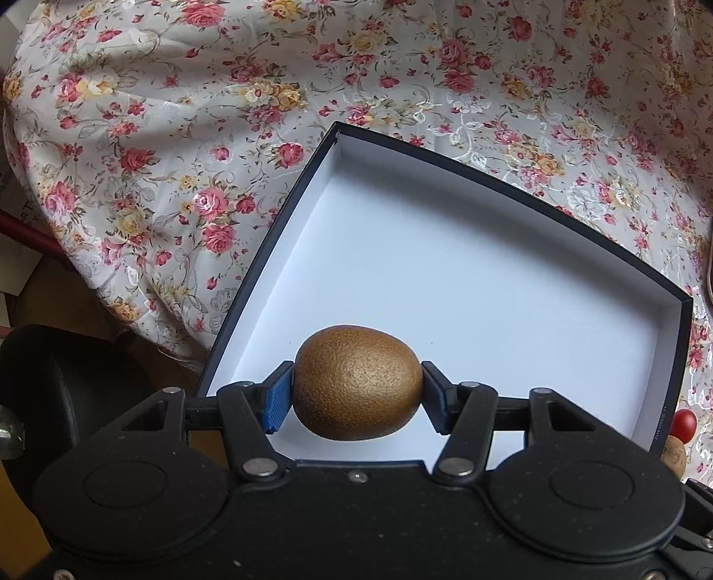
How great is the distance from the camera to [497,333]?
0.690ft

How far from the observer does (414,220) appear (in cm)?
23.1

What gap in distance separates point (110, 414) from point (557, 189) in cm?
64.9

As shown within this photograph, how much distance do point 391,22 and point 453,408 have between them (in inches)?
11.44

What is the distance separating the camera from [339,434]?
0.12 meters

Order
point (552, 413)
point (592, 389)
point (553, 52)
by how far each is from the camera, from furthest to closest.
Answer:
point (553, 52), point (592, 389), point (552, 413)

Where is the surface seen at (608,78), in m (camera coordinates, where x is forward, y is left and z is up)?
(0.220, -0.259, 0.222)

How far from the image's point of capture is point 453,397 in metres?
0.10

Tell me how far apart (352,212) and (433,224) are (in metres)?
0.06

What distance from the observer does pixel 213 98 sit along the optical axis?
0.21 m

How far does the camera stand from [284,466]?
0.06 m

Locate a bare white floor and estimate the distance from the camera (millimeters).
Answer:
[467, 267], 222 millimeters

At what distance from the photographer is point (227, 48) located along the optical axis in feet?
0.59

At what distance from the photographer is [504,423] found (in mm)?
92

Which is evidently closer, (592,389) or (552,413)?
(552,413)

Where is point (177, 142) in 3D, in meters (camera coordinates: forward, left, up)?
(0.214, 0.143, 0.116)

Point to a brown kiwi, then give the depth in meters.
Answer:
(358, 383), 0.118 meters

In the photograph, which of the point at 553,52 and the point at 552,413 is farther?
the point at 553,52

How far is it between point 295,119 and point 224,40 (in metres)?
0.10
